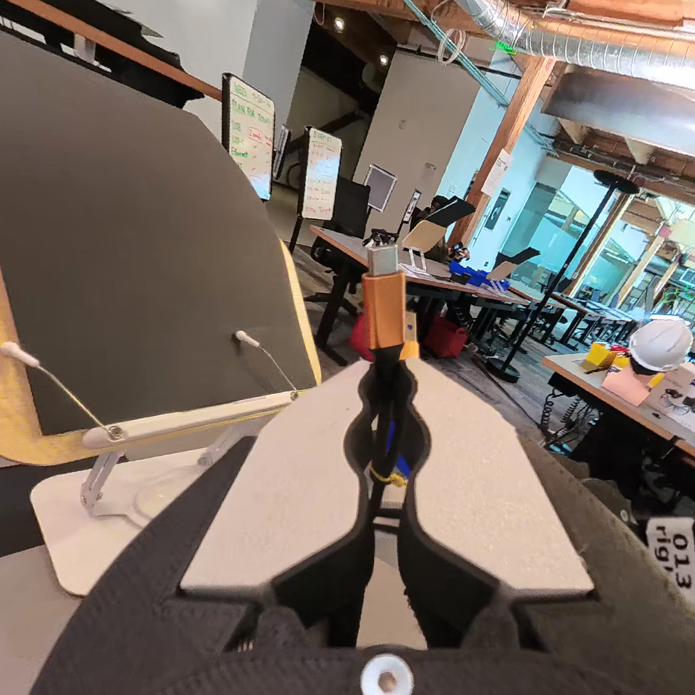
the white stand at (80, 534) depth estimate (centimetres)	43
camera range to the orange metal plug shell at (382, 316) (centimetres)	11
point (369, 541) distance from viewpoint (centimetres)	7
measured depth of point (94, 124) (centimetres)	48
